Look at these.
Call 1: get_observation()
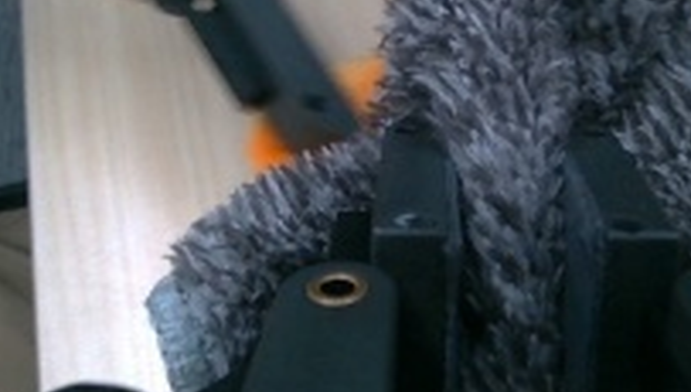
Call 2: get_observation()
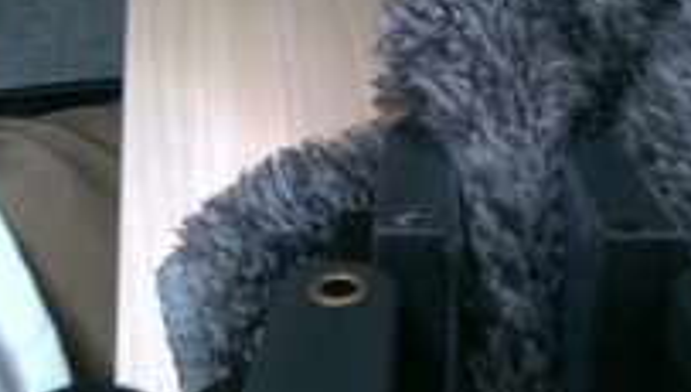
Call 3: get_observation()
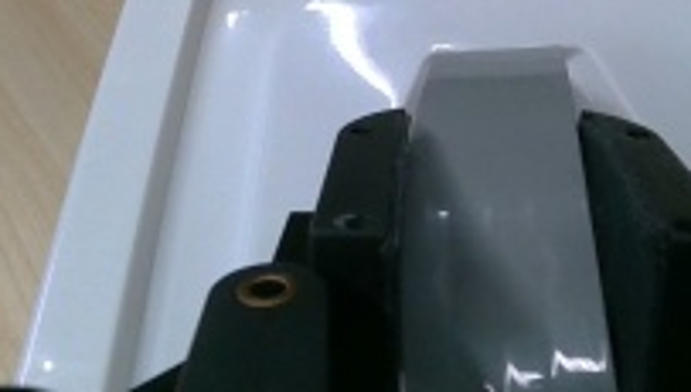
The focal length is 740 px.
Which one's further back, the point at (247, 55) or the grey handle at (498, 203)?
point at (247, 55)
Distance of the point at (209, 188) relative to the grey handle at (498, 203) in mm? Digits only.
82
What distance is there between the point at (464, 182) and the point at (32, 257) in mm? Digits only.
183
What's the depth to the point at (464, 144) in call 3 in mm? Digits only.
91
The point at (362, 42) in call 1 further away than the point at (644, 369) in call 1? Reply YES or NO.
YES
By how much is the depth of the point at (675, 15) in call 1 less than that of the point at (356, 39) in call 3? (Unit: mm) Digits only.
90
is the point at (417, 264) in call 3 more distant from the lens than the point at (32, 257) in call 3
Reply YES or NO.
NO
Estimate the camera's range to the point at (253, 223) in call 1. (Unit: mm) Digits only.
90
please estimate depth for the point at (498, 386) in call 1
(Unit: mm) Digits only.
81
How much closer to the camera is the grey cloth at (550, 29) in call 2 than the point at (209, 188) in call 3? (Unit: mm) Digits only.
63
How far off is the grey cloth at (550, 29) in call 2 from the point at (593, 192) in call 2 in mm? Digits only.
25
